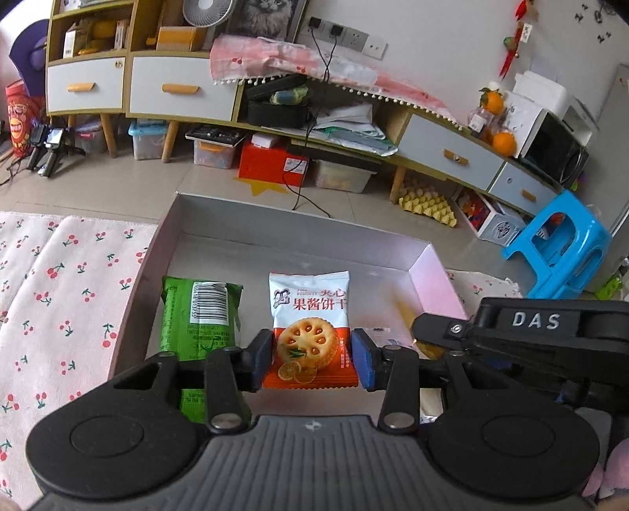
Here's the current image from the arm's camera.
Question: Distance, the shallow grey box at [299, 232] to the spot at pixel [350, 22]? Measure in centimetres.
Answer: approx. 102.5 cm

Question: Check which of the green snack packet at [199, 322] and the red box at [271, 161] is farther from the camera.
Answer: the red box

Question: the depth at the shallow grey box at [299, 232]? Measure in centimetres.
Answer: approx. 25.8 cm

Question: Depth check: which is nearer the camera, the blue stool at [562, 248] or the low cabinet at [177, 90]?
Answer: the low cabinet

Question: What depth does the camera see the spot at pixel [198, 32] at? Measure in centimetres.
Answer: approx. 61.3 cm

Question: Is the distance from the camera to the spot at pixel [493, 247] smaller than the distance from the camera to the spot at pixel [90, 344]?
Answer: nope

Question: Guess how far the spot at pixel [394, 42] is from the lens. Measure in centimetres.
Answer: approx. 84.6 cm

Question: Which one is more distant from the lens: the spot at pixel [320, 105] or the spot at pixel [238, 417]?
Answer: the spot at pixel [320, 105]

